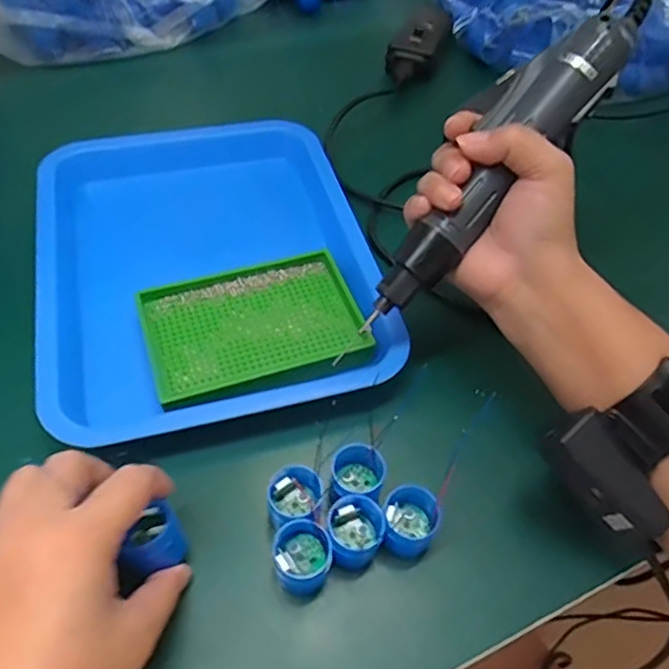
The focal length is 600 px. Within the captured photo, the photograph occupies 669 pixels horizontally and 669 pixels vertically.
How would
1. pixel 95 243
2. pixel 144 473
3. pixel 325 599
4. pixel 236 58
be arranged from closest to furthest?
1. pixel 144 473
2. pixel 325 599
3. pixel 95 243
4. pixel 236 58

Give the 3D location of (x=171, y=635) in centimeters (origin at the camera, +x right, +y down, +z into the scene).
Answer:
(-8.1, 15.0, 29.9)

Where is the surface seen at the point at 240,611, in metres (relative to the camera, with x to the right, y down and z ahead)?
(-0.049, 0.142, 0.308)

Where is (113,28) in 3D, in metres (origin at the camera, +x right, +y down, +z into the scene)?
(-0.223, -0.308, 0.604)

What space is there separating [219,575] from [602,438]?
0.686 ft

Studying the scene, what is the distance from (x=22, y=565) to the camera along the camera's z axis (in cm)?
22.9

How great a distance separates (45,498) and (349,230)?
0.905 feet

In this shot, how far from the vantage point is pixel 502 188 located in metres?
0.332

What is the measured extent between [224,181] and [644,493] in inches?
15.61

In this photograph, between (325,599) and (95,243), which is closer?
(325,599)

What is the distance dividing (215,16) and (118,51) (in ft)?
0.385

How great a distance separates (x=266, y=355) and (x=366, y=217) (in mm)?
178

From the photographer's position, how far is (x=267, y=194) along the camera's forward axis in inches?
20.78

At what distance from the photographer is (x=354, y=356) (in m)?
0.385

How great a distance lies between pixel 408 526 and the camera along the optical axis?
327 mm

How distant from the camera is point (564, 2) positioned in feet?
2.059

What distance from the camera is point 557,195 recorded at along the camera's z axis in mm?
314

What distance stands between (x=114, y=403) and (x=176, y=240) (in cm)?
20.1

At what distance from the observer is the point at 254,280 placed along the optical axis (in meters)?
0.421

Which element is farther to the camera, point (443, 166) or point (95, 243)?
point (95, 243)

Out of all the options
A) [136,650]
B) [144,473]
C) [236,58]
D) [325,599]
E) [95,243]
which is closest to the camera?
[136,650]

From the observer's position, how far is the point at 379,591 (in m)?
0.316

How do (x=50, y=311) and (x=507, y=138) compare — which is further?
(x=50, y=311)
